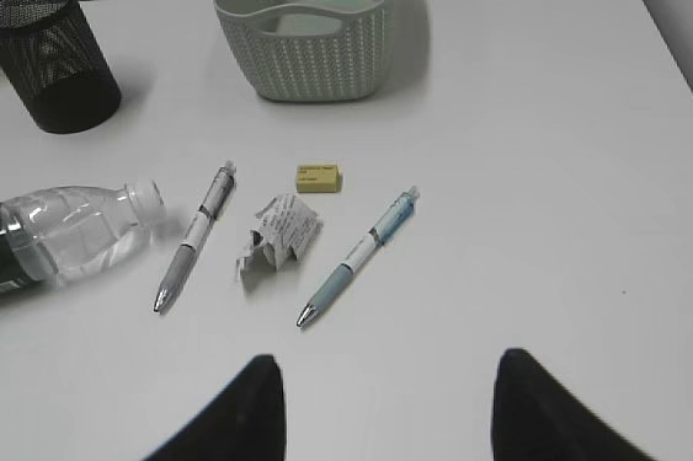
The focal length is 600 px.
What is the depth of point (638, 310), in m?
0.391
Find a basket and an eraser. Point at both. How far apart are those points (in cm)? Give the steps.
Basket: pixel (313, 49), depth ≈ 48.3 cm
Eraser: pixel (315, 178), depth ≈ 46.7 cm
Offset in the image plane ≈ 10.5 cm
Depth offset = 48.3 - 46.7 = 1.6 cm
Total distance = √(offset in the image plane² + depth offset²) = √(10.5² + 1.6²) = 10.6 cm
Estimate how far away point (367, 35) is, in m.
0.479
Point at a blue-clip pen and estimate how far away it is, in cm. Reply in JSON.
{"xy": [403, 208], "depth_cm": 44.7}
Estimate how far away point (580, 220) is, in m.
0.440
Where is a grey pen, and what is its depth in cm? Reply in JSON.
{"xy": [223, 185], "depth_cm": 47.1}
